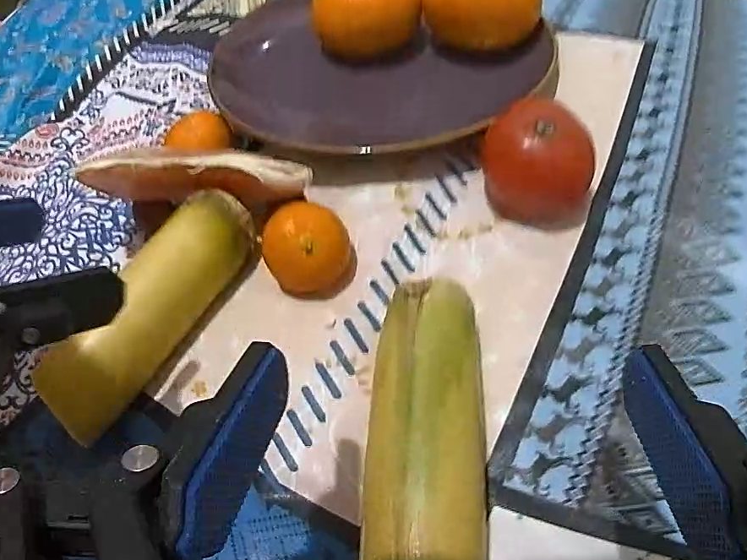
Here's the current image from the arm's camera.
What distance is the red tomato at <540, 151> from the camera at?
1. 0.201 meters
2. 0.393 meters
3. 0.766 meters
1
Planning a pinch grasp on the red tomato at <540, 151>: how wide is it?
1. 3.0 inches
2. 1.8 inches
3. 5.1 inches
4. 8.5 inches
2
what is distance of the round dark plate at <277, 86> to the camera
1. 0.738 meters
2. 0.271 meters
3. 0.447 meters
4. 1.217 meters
2
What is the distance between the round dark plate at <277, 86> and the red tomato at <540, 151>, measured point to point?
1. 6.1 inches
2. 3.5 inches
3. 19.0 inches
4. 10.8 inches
1
